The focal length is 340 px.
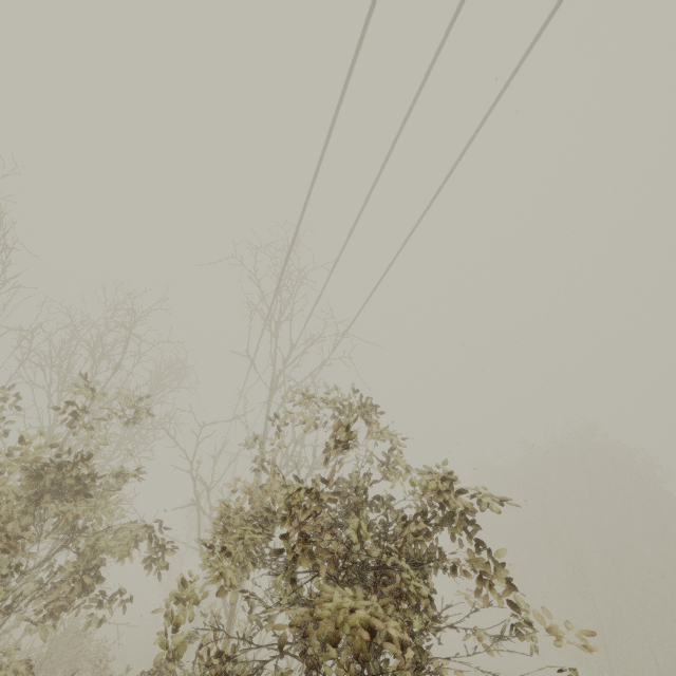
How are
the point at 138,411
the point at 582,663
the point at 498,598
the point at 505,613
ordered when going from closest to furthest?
the point at 498,598 < the point at 138,411 < the point at 582,663 < the point at 505,613

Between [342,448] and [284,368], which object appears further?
[284,368]

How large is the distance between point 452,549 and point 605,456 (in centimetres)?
2045

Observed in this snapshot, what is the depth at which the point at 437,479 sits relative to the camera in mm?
2443

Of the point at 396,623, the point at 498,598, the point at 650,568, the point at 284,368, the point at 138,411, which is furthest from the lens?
the point at 650,568

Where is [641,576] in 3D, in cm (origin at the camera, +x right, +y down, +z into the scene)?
(2010, 1577, 2238)

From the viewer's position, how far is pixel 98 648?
10023mm

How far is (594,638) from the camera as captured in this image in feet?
76.3

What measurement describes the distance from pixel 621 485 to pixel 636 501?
1432 mm

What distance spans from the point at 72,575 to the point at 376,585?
3781 millimetres

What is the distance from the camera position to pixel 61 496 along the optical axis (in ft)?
14.2

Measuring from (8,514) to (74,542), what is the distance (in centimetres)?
133

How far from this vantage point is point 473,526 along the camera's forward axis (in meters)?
2.73

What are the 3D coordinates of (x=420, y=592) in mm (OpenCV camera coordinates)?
(526, 1612, 2145)

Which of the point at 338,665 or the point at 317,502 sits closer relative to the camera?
the point at 338,665

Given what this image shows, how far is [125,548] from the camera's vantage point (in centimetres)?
438

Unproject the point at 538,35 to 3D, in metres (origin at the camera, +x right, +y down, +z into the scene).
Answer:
(3.15, -4.76, 5.32)

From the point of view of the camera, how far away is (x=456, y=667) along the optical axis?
24.6m

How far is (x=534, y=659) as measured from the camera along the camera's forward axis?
99.0ft

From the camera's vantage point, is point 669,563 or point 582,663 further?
point 669,563

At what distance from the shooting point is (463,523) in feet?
8.96
